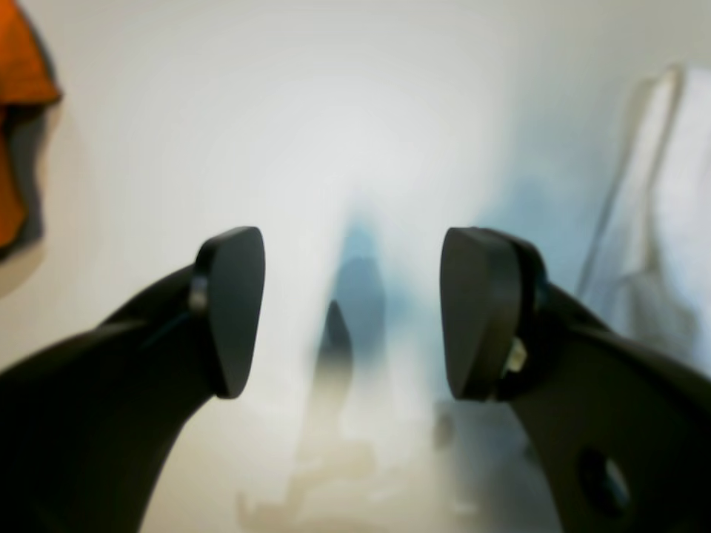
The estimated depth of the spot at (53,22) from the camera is 21.6 centimeters.
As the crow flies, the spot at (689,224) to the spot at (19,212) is 33.1 centimeters.
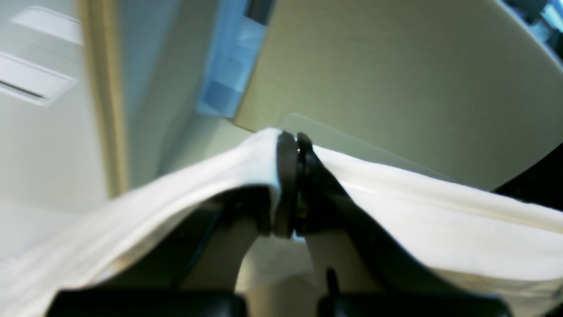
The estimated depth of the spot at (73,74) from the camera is 48.6 centimeters.
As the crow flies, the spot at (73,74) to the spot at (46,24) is 19.3 centimeters.
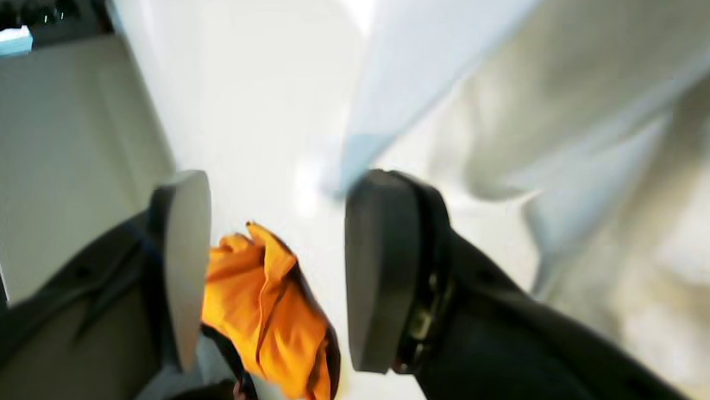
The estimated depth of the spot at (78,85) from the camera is 93.5 centimeters.
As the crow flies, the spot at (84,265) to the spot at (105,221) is 90.4 centimeters.
